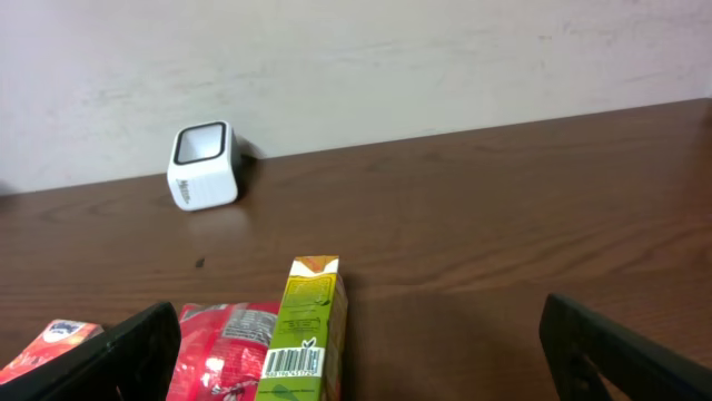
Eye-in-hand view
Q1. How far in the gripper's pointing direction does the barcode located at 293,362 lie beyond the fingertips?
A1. 8.3 centimeters

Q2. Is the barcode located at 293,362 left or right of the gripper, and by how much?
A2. left 3.6 centimeters

